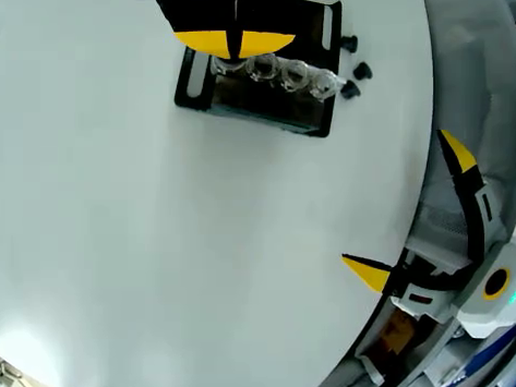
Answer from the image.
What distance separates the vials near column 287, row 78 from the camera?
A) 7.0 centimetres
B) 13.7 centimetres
B)
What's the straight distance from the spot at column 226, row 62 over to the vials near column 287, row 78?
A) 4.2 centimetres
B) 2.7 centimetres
A)
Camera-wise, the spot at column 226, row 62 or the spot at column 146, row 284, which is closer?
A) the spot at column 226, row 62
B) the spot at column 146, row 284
A)
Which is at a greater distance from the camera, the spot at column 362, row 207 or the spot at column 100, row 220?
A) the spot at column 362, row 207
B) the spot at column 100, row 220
A)
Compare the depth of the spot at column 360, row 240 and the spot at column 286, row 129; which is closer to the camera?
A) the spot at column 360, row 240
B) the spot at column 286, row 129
B)
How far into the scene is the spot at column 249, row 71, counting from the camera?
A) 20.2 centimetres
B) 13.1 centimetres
B)
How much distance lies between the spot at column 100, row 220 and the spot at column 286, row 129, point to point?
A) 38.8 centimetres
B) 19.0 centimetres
B)
